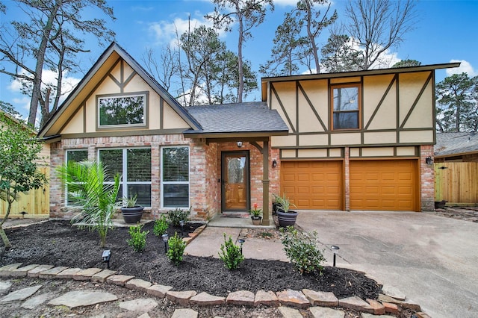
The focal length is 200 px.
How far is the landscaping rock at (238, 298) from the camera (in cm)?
220.5
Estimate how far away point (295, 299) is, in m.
2.193
